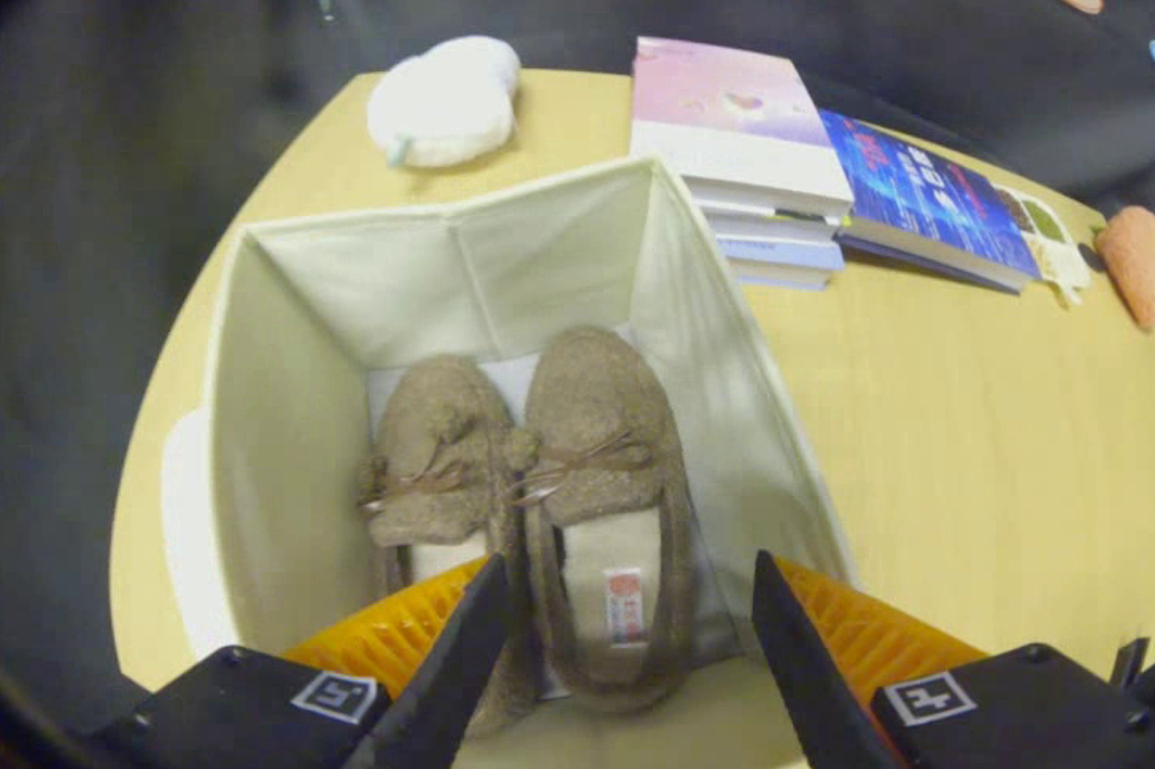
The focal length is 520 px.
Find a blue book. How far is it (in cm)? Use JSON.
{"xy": [933, 218], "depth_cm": 39.9}
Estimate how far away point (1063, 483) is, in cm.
35.4
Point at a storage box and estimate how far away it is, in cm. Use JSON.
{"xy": [361, 289], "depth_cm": 22.9}
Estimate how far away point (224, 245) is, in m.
0.362
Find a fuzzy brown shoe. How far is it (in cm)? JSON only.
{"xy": [601, 485], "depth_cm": 25.8}
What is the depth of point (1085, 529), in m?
0.332
